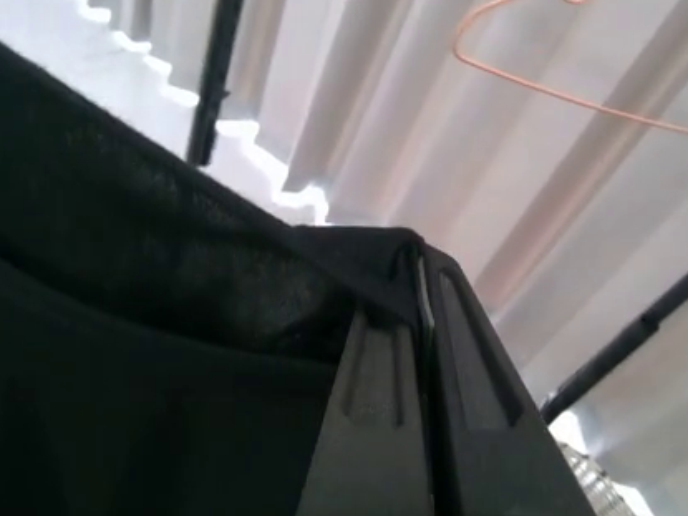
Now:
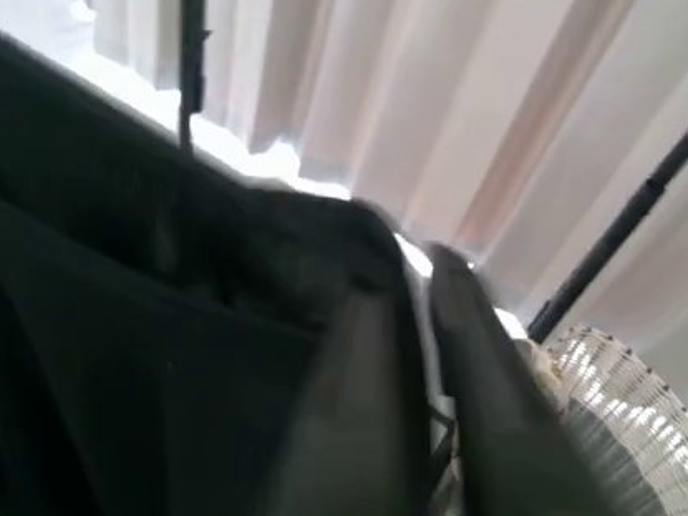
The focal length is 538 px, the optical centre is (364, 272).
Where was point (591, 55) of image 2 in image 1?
[598, 171]
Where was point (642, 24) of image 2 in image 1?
[651, 150]
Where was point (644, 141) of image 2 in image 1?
[640, 261]
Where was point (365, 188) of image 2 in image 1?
hidden
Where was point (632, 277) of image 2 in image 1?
[614, 392]
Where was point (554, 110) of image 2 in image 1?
[556, 216]
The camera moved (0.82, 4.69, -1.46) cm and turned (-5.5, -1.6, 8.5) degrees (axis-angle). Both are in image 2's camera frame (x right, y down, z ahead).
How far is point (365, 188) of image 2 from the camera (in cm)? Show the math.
Match in image 1: hidden, so can't triangulate
Depth by eye ≈ 132.8 cm
